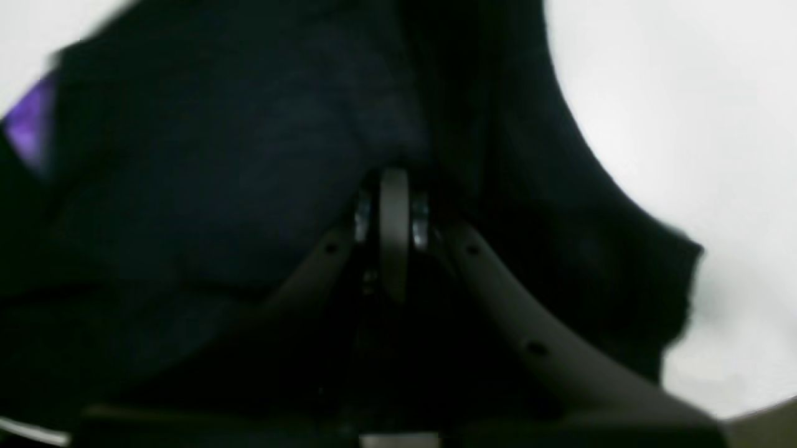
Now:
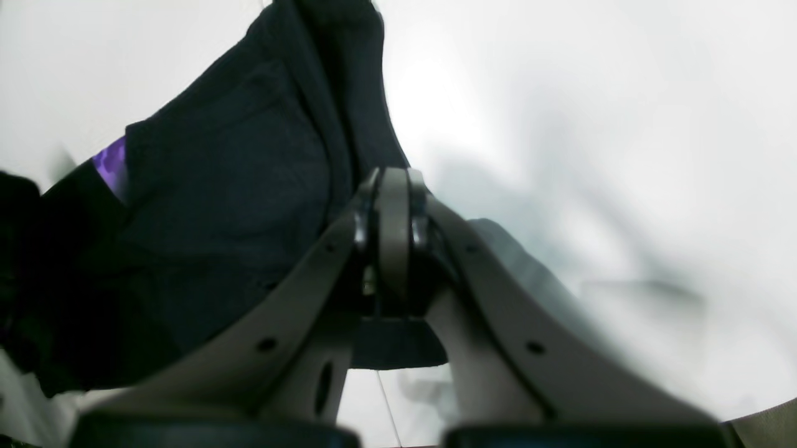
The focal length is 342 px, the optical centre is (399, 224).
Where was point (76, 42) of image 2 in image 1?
out of view
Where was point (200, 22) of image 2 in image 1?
out of view
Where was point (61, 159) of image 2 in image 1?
out of view
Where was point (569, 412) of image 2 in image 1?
on the gripper
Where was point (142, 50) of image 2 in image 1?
out of view
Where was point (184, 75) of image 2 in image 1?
out of view
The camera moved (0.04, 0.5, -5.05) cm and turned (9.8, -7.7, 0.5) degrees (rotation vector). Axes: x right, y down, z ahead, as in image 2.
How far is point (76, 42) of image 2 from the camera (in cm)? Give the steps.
Same point in image 1: out of view, so can't triangulate
Depth ≈ 29.9 cm
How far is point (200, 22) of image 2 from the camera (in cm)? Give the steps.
Same point in image 1: out of view, so can't triangulate
Depth ≈ 24.1 cm
